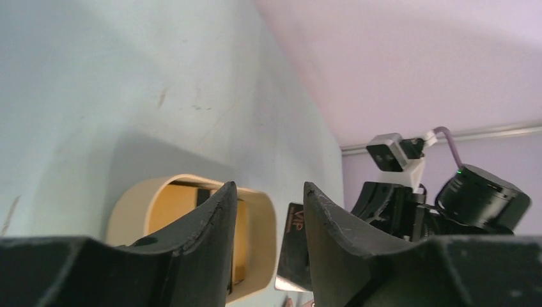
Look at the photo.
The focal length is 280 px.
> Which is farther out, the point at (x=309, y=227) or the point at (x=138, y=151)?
The point at (x=138, y=151).
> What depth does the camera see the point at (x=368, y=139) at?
Around 94.8 centimeters.
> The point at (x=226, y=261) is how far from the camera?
Around 10.9 centimeters.
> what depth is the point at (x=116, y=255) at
Around 3.9 centimeters.
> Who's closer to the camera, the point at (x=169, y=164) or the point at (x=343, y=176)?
The point at (x=169, y=164).
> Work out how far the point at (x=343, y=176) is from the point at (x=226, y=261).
Around 94.7 centimeters.
